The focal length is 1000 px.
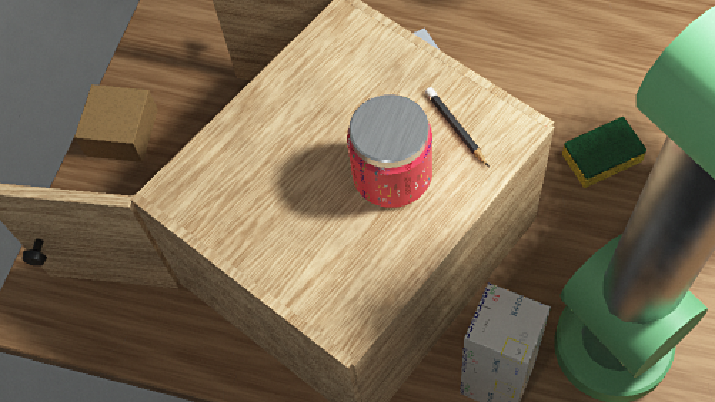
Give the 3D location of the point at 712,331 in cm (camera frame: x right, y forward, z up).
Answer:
(43.9, 121.3, -16.1)

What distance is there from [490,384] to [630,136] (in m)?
0.411

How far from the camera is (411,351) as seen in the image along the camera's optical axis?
1150 mm

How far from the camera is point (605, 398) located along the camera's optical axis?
1169 millimetres

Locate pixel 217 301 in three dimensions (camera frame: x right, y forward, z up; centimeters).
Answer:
(-16.7, 120.6, -12.0)

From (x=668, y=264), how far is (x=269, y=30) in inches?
24.82

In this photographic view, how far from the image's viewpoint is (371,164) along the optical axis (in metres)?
0.986

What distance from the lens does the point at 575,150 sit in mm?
1306

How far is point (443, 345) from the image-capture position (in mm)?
1230

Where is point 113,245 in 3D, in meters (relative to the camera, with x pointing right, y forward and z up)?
(-0.285, 1.187, -0.053)

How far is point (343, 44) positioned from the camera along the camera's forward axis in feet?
3.806

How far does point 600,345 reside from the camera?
44.26 inches

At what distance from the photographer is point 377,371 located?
107.1cm

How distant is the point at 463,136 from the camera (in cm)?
108.3
